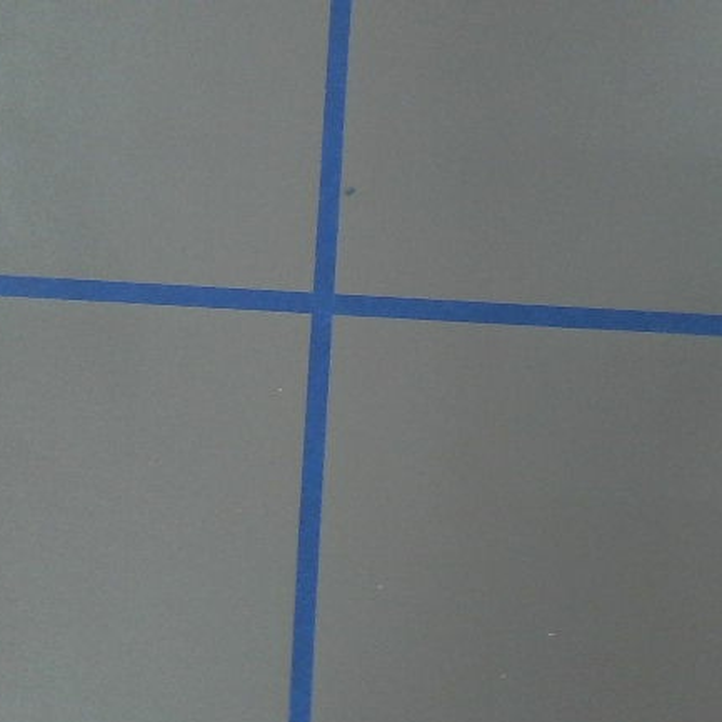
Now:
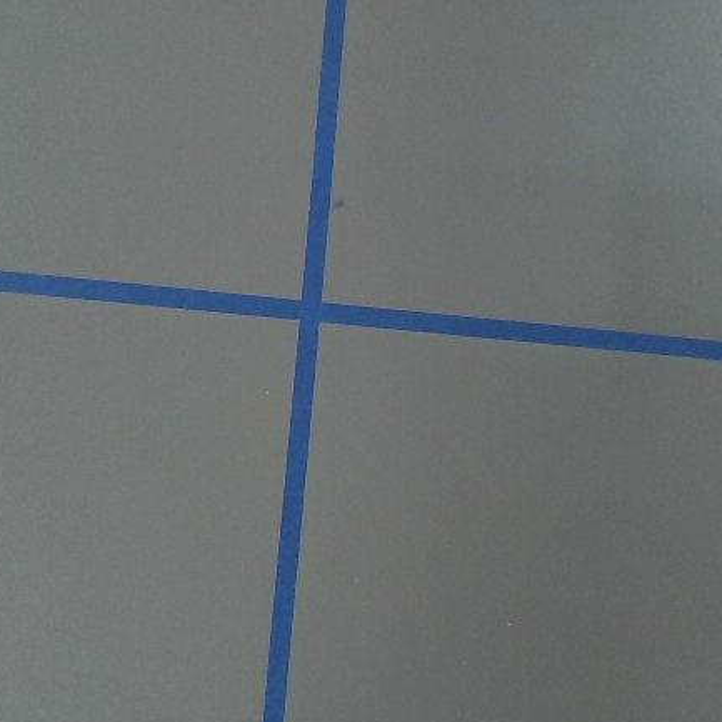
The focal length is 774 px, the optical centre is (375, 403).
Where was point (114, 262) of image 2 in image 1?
[123, 262]
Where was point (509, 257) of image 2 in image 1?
[535, 237]
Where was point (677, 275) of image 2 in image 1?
out of view
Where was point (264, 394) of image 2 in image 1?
[277, 392]
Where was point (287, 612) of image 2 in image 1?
[306, 623]
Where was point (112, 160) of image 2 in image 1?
[120, 160]
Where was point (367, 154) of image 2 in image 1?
[379, 137]
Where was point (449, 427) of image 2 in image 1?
[475, 422]
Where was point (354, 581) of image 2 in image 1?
[377, 589]
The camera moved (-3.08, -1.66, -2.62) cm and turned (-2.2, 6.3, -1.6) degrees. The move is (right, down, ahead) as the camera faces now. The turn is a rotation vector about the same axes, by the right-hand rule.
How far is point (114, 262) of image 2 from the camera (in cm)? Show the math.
In image 1: (123, 262)
Lens distortion: small
Corrected for the turn = (123, 262) rotated by (2.2, -6.3, 1.6) degrees = (27, 216)
Disparity in x = 27 - 114 = -87 px
Pixels from centre = 27 - 375 = -348 px
Depth = (focal length · move right - pixels from centre · move ahead) / disparity = (774 · (-3.08) - (-348) · (-2.62)) / (-87) = (-2383.92 - 911.76) / (-87) = -3295.68 / (-87) = 37.9 cm
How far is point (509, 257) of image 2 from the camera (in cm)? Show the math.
In image 1: (535, 237)
Lens distortion: small
Corrected for the turn = (535, 237) rotated by (2.2, -6.3, 1.6) degrees = (454, 212)
Disparity in x = 454 - 509 = -55 px
Pixels from centre = 454 - 375 = 79 px
Depth = (focal length · move right - pixels from centre · move ahead) / disparity = (774 · (-3.08) - 79 · (-2.62)) / (-55) = (-2383.92 - (-206.98)) / (-55) = -2176.94 / (-55) = 39.6 cm
